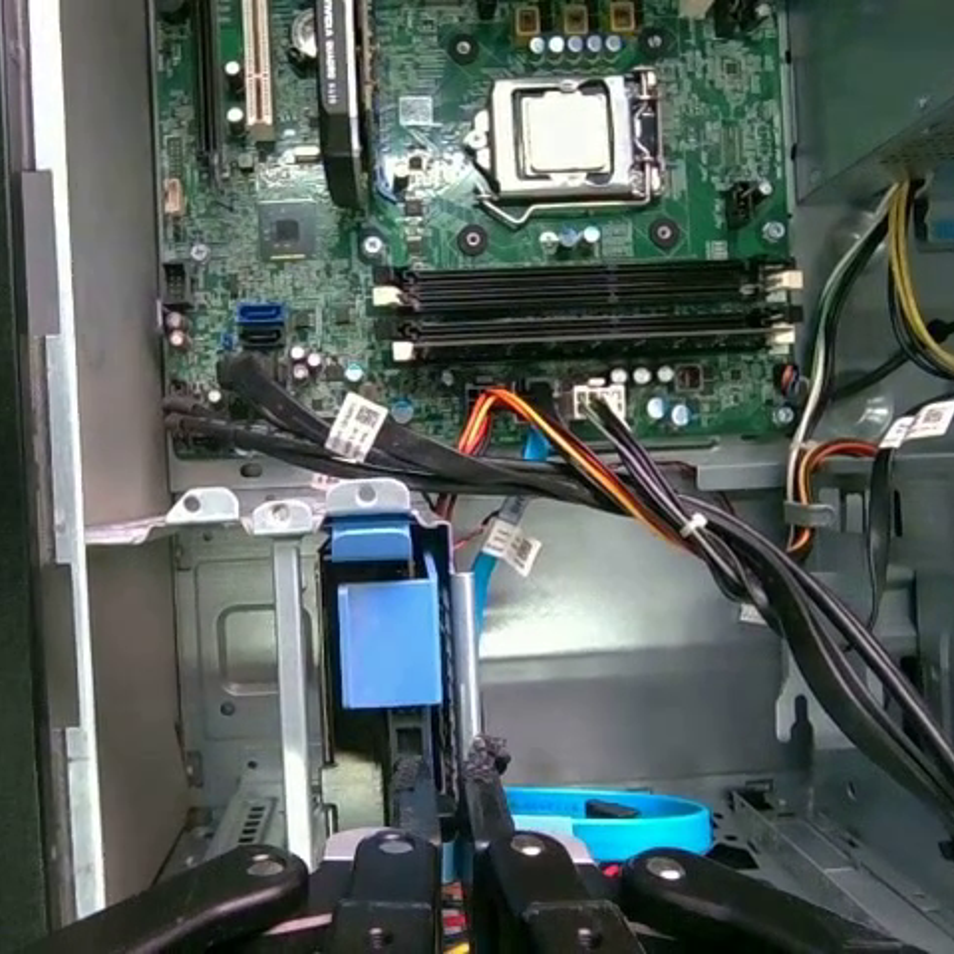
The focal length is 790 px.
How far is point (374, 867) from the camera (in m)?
0.109
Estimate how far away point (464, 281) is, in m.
0.295
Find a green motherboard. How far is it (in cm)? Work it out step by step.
Position in the image: (257, 229)
Endpoints: (161, 220), (788, 220)
Apparent size = 788 - 161 = 627 px
Real size: about 24.4 cm
Distance = focal length * real size / apparent size = 790 * 24.4 / 627 = 30.7 cm
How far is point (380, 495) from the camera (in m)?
0.162
